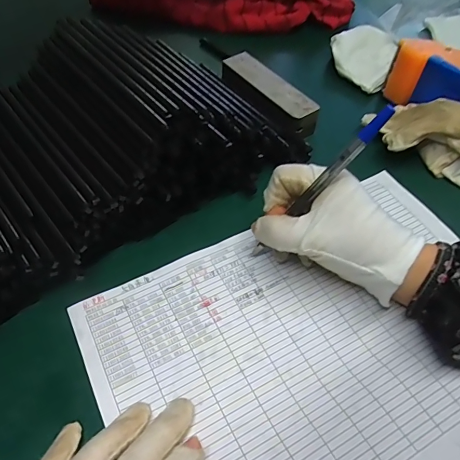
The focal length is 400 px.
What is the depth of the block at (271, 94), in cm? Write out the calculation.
Edges: (223, 60), (315, 127)
Real span parallel to the image plane ~ 11.6 cm
Apparent span = sqrt((315 - 223)**2 + (127 - 60)**2) = 114 px
Depth = focal length * real span / apparent span = 400 * 11.6 / 114 = 40.7 cm
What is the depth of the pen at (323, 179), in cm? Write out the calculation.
Edges: (394, 107), (253, 256)
Real span parallel to the image plane ~ 13.8 cm
Apparent span = sqrt((394 - 253)**2 + (256 - 107)**2) = 205 px
Depth = focal length * real span / apparent span = 400 * 13.8 / 205 = 26.9 cm
